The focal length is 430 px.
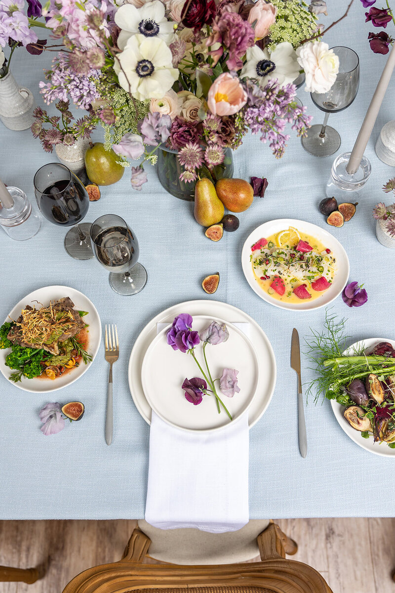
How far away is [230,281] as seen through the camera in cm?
125

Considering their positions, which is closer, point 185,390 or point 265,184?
point 185,390

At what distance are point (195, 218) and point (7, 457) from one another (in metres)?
0.82

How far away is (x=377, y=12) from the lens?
42.9 inches

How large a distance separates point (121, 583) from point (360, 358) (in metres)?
0.83

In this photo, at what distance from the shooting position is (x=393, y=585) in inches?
73.6

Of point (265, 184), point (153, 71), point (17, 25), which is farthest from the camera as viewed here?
point (265, 184)

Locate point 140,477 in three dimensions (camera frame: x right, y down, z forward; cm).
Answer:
(-14, 45, 108)

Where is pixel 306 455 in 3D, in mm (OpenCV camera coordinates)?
(273, 398, 1090)

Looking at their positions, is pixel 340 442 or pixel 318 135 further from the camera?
pixel 318 135

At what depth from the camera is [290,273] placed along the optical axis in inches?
48.6

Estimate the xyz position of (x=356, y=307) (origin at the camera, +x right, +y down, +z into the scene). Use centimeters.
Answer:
(44, 3, 121)

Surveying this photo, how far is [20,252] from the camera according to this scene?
4.28 feet

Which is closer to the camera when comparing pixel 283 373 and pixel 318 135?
pixel 283 373

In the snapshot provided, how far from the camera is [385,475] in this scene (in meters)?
1.07

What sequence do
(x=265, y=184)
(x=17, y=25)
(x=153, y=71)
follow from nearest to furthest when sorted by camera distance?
(x=153, y=71) < (x=17, y=25) < (x=265, y=184)

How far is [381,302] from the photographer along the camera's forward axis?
1215mm

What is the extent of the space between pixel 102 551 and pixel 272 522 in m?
0.89

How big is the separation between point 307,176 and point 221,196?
1.01 ft

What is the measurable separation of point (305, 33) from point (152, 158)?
408 millimetres

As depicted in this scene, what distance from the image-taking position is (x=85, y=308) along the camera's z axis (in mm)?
1209

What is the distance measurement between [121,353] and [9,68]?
0.93 metres

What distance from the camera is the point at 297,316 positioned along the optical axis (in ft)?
3.95
